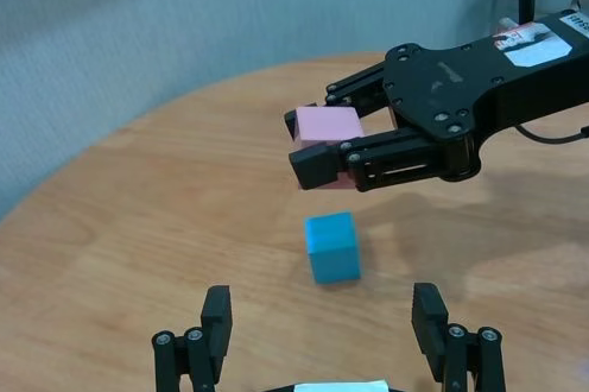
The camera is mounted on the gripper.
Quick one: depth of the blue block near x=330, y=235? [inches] about 11.2 in
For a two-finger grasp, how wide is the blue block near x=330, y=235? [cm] about 2.9 cm
